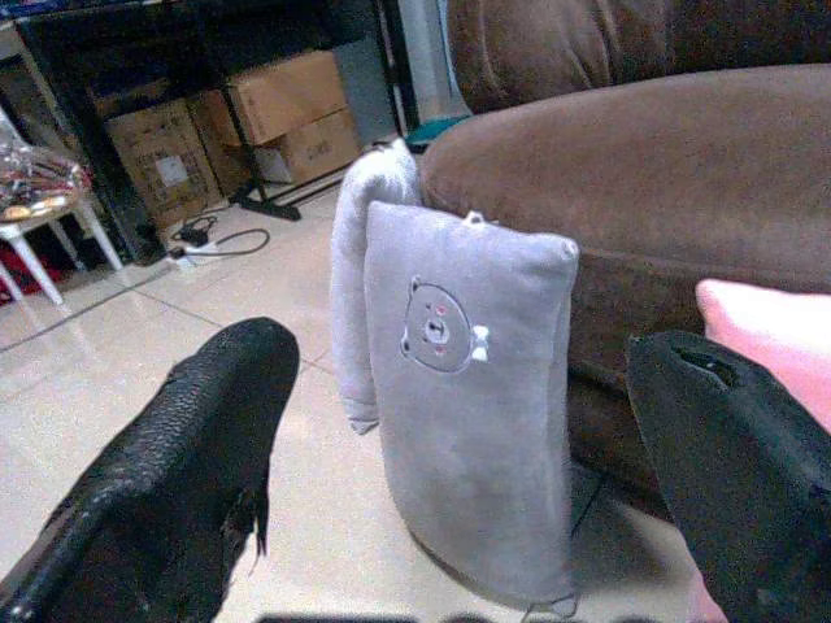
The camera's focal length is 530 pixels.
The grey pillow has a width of 8 inches.
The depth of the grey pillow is 18 inches.
